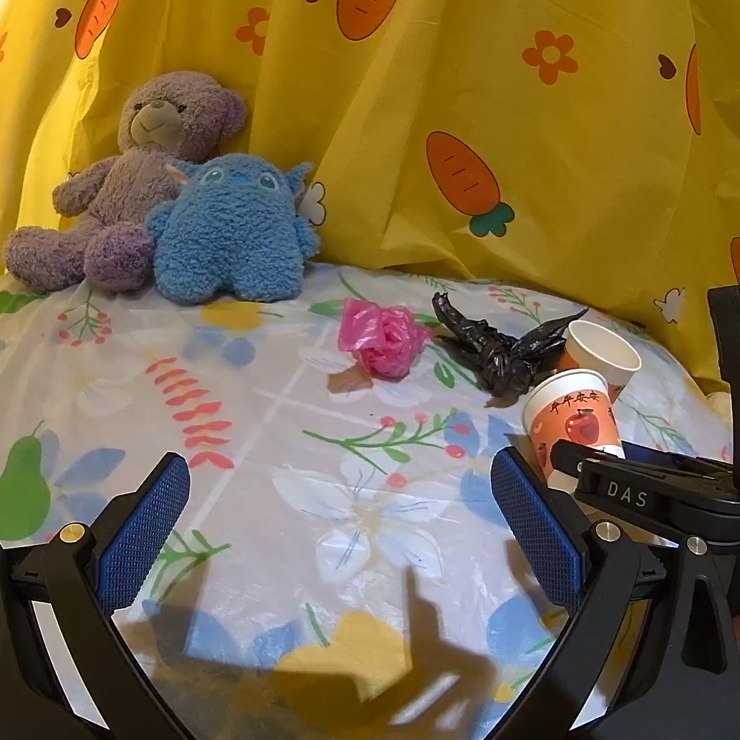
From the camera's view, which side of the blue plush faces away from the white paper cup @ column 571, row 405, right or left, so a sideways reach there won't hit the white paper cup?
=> Left.
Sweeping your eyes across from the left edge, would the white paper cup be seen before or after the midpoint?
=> After.
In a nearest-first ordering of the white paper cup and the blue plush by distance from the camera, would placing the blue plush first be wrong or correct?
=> Wrong.
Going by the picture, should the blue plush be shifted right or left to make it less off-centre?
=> Right.
